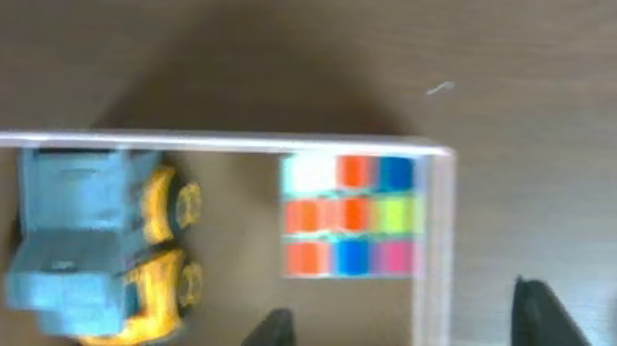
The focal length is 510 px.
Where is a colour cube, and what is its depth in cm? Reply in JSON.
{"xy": [351, 195], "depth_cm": 23.7}
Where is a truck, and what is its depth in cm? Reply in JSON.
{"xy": [103, 274], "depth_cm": 22.1}
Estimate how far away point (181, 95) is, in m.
0.291
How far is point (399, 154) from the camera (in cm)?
23.7
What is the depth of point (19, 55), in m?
0.293
